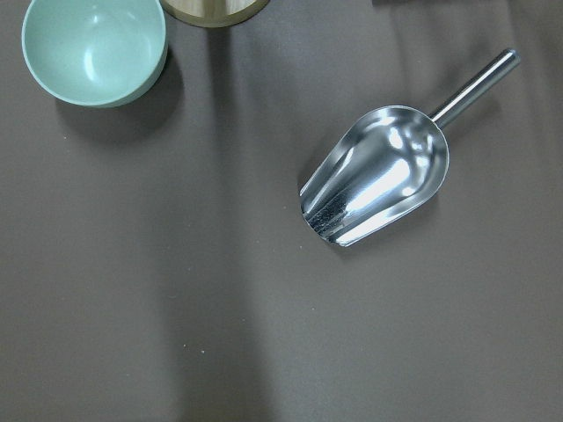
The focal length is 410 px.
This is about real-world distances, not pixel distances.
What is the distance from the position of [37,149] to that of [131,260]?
15.4 cm

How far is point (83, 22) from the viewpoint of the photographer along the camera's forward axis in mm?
412

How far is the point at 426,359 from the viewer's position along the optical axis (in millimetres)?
398

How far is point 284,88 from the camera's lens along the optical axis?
41.9cm

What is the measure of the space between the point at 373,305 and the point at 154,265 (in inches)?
8.79

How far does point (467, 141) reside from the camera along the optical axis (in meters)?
0.409

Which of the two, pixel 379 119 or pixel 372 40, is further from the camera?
pixel 372 40

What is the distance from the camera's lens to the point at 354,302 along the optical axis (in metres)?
0.403

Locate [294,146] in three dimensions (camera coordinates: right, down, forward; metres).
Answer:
(0.012, -0.065, 0.415)

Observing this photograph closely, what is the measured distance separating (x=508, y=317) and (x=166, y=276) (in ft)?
1.118

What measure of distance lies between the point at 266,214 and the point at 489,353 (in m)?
0.257

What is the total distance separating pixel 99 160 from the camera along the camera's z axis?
42.0 cm

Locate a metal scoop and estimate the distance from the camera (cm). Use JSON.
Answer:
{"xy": [378, 180], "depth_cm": 39.1}

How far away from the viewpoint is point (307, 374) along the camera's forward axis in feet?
1.315

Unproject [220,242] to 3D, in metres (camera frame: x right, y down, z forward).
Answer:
(-0.063, 0.033, 0.411)

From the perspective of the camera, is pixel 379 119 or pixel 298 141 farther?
pixel 298 141

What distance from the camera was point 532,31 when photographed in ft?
1.357
